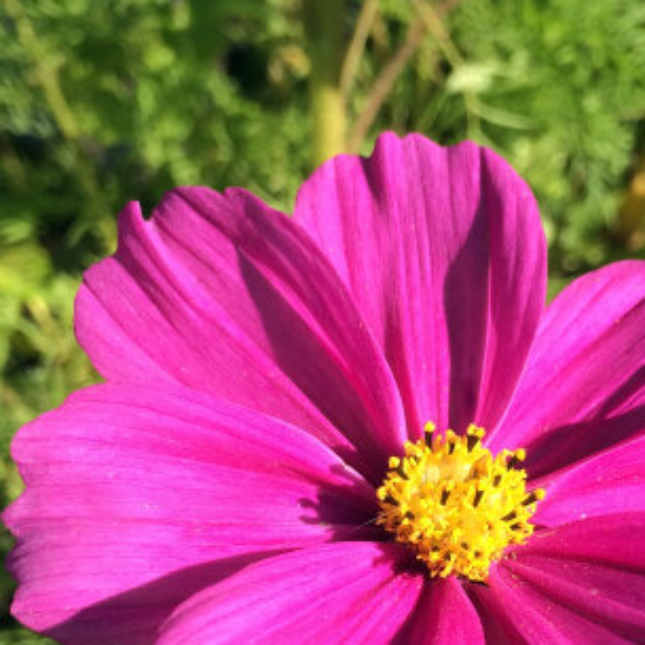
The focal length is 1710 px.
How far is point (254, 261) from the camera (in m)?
0.154
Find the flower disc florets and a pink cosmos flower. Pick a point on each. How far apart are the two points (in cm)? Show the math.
Flower disc florets: at (457, 502), depth ≈ 15.8 cm
Pink cosmos flower: at (445, 542), depth ≈ 15.9 cm
Difference across the image ≈ 0.4 cm
Depth difference = 15.9 - 15.8 = 0.1 cm
Straight-line distance = √(difference across the image² + depth difference²) = √(0.4² + 0.1²) = 0.4 cm
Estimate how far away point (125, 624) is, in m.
0.141
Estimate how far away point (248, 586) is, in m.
0.139
